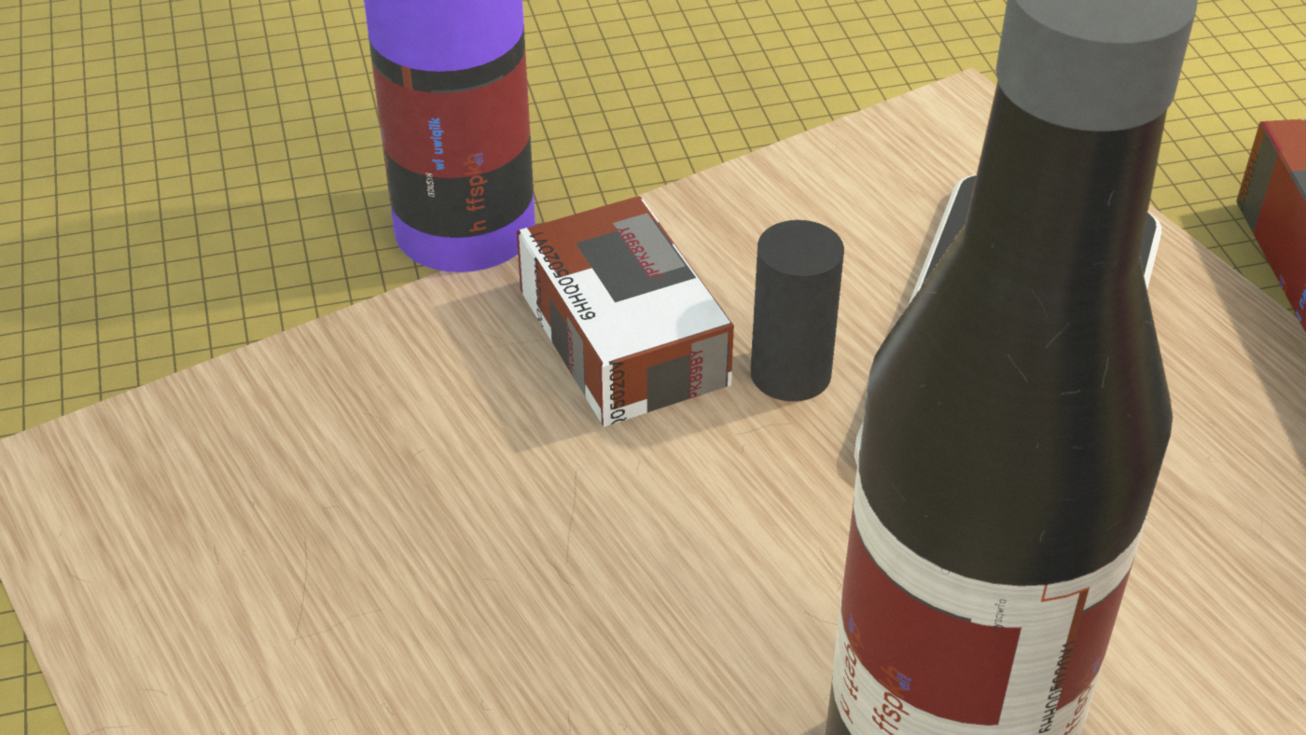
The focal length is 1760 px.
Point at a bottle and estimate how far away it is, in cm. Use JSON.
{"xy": [1019, 401], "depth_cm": 32.1}
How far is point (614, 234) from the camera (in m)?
0.559
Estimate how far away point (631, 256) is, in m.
0.551
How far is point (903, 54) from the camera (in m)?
0.680
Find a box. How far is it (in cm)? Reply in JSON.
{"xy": [624, 310], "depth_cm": 53.4}
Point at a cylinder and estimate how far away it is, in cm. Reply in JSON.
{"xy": [796, 309], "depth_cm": 51.7}
